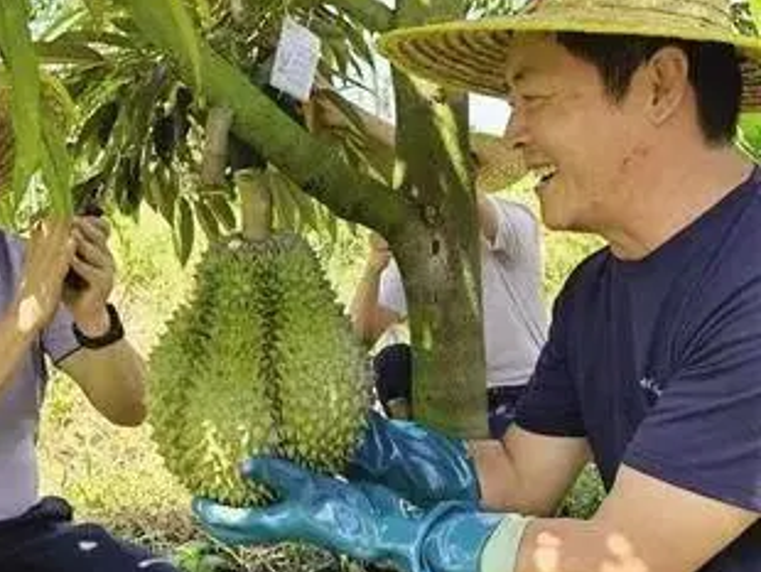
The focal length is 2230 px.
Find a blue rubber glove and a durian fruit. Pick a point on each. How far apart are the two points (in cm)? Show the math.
Blue rubber glove: pixel (374, 529), depth: about 239.1 cm
Durian fruit: pixel (256, 369), depth: about 238.5 cm
Difference in the image plane: about 21.3 cm
Depth difference = 239.1 - 238.5 = 0.6 cm
Total distance = sqrt(difference in the image plane^2 + depth difference^2) = sqrt(21.3^2 + 0.6^2) = 21.3 cm
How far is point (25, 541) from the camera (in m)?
3.207
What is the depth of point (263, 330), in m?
2.404
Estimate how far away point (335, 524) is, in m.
2.390
